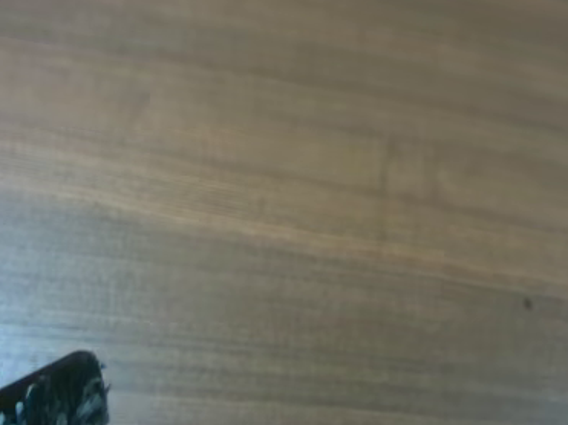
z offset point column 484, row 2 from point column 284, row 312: 21 cm
